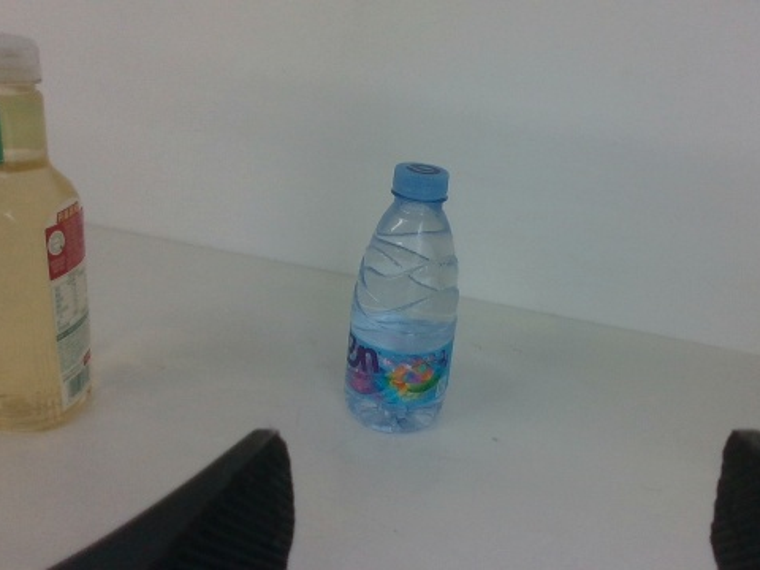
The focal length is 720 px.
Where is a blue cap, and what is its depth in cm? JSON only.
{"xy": [420, 179], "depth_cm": 40.8}
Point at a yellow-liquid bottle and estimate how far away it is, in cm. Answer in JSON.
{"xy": [26, 293], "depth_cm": 37.2}
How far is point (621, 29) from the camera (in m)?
0.58
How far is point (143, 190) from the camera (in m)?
0.69
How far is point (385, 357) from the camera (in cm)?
42.6
